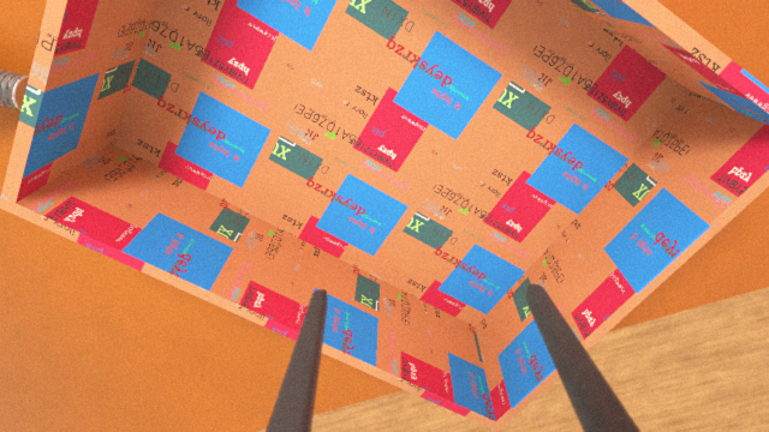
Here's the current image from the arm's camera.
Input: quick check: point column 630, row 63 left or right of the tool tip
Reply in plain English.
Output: In the photo, point column 630, row 63 is found to the right of the gripper.
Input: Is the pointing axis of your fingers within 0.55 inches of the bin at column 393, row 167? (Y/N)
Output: N
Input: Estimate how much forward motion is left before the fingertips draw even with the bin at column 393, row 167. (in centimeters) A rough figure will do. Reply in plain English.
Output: The forward distance from the fingertips along the approach axis to the bin at column 393, row 167 is 15 centimeters.
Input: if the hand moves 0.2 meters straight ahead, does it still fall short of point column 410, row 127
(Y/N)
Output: N
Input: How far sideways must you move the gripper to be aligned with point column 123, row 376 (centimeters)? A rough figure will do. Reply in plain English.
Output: The left/right gap between the gripper fingers and point column 123, row 376 measures 19 centimeters to the left.
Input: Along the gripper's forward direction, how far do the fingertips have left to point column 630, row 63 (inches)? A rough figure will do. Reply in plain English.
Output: The axial distance from the jaws to point column 630, row 63 is 6 inches.
